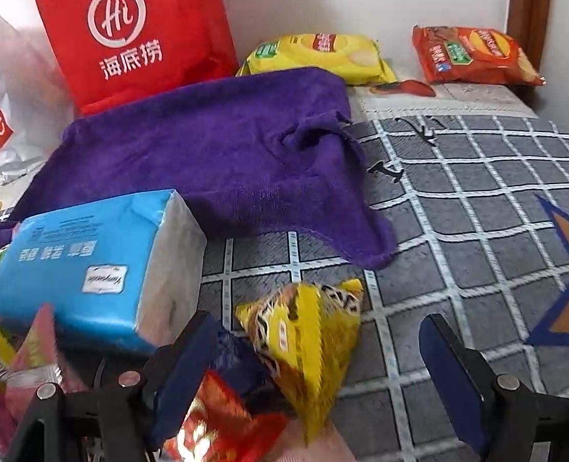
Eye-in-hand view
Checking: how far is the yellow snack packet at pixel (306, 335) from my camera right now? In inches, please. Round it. 4 inches
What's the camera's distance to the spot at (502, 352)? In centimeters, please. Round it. 13 centimeters
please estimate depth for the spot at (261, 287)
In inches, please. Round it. 7 inches
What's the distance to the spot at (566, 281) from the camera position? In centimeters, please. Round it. 14 centimeters
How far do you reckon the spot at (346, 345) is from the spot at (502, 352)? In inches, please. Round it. 3 inches
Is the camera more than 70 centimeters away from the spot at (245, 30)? no
